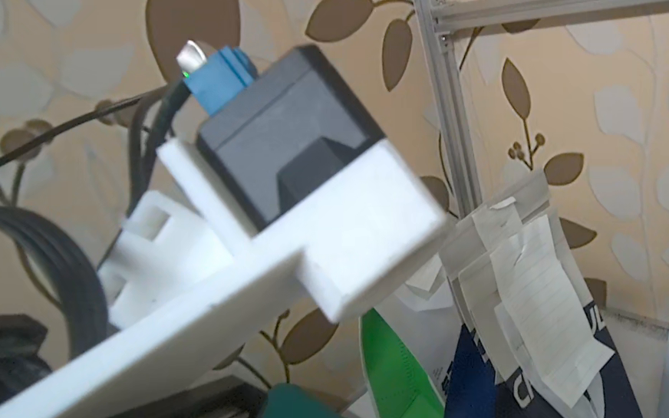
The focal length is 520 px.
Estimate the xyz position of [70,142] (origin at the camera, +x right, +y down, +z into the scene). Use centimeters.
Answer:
(-24.0, -5.7, 59.3)

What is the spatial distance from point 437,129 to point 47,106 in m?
0.499

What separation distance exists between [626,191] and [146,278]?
0.643 m

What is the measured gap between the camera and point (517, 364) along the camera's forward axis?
381 millimetres

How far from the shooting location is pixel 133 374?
0.121 metres

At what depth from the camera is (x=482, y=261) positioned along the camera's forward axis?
384 millimetres

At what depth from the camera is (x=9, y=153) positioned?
57.1cm

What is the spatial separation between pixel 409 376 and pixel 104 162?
38.1 cm

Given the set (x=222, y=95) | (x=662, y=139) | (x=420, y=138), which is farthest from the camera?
(x=420, y=138)

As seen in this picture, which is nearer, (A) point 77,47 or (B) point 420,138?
(A) point 77,47

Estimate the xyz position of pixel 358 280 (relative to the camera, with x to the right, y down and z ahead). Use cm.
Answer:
(0.6, 1.4, 10.6)

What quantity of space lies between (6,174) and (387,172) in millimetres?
549

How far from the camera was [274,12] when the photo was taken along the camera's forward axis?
0.680 meters

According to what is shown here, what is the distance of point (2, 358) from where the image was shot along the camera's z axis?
0.506 ft

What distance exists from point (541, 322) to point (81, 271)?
345 mm

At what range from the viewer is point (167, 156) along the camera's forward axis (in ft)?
0.408

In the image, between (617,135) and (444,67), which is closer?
(617,135)

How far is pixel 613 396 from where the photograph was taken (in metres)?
0.403

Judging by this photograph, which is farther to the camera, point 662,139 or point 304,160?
point 662,139

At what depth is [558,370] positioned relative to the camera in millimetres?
384

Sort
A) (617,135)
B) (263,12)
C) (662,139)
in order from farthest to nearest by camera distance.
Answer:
(263,12) > (617,135) > (662,139)

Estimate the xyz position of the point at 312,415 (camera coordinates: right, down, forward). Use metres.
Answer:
(-0.019, 0.232, 0.637)

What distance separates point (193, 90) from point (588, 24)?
59.7 cm
